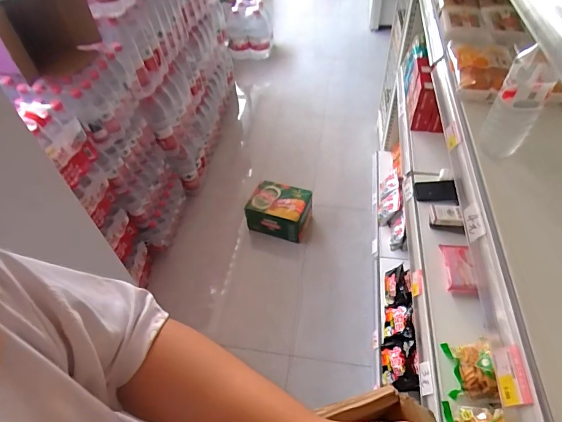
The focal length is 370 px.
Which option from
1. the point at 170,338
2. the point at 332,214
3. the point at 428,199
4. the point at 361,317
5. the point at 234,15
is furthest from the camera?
the point at 234,15

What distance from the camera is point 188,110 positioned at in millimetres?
1820

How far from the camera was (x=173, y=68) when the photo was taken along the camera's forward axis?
1.648 m

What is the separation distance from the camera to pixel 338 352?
1430 mm

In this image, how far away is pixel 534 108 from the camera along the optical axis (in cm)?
58.8

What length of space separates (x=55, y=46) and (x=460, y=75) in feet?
3.913

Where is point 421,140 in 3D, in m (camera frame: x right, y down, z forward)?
(0.502, -0.254, 1.342)

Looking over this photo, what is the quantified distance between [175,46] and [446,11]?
3.793 feet

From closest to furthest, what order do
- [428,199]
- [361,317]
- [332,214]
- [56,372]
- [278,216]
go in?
[56,372], [428,199], [361,317], [278,216], [332,214]

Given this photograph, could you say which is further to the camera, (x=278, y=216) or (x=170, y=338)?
(x=278, y=216)

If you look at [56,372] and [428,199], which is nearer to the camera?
[56,372]

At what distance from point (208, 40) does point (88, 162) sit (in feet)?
3.836

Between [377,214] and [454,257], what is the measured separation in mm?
736

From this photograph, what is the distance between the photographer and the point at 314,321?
1590 millimetres

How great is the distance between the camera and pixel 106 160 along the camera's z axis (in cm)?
136.2

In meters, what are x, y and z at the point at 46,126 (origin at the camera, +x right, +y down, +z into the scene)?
(-0.653, -0.237, 1.043)

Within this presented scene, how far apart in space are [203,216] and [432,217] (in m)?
1.300

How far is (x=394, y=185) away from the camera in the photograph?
67.49 inches

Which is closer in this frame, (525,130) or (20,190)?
(525,130)

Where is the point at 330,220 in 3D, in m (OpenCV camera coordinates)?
(0.252, 0.049, 1.913)

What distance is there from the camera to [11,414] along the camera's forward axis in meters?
0.230

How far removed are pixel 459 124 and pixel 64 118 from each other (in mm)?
1066

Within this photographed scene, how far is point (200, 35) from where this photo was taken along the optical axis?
6.448ft
